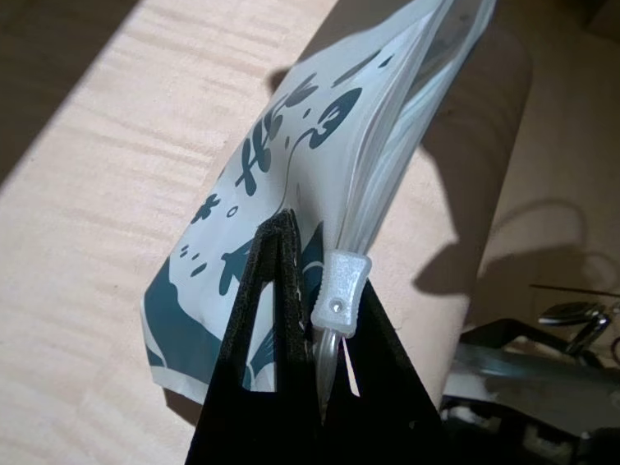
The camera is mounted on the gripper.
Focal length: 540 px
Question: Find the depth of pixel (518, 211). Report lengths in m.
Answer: ~1.173 m

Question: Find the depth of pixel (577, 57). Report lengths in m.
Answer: ~1.384 m

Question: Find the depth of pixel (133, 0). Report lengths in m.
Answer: ~0.271 m

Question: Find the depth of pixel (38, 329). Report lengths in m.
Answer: ~0.194 m

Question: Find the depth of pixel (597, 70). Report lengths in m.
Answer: ~1.377 m

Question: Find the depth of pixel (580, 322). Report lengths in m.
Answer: ~0.468 m

